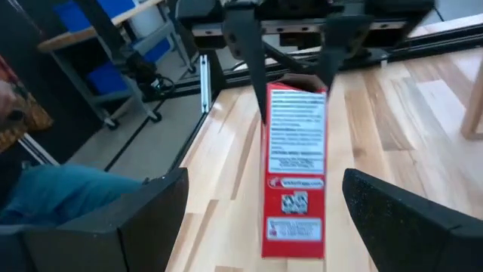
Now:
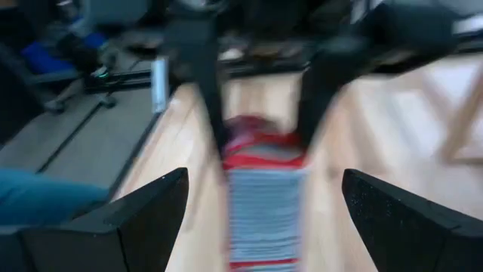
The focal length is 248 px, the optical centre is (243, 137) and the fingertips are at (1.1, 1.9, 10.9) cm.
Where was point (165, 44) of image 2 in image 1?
[222, 29]
